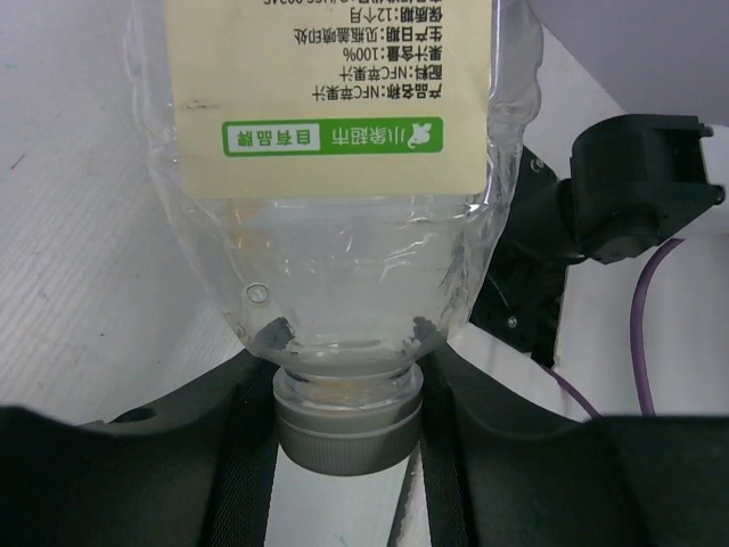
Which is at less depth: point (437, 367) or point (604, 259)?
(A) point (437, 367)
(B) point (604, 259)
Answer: (A) point (437, 367)
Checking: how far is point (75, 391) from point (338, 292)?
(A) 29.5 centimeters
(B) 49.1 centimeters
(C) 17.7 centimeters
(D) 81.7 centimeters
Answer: (C) 17.7 centimeters
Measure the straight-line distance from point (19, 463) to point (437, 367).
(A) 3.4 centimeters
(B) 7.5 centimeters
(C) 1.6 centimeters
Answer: (B) 7.5 centimeters
